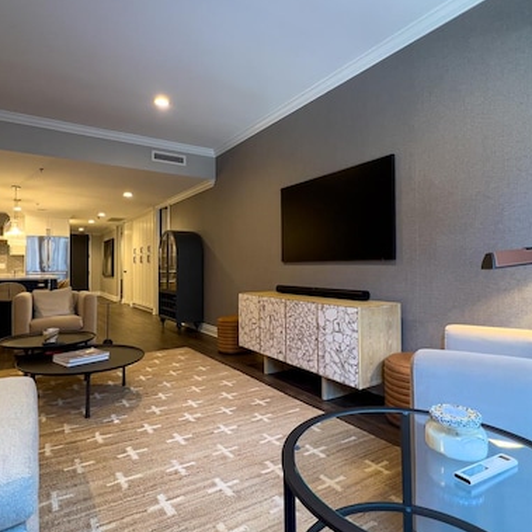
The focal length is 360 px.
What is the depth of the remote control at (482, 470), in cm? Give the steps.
Edges: (460, 481), (515, 458)
Real size across the view: about 16.9 cm
Size in pixels = sqrt((515 - 460)^2 + (481 - 458)^2) = 60 px
Distance = focal length * real size / size in pixels = 360 * 16.9 / 60 = 101.4 cm
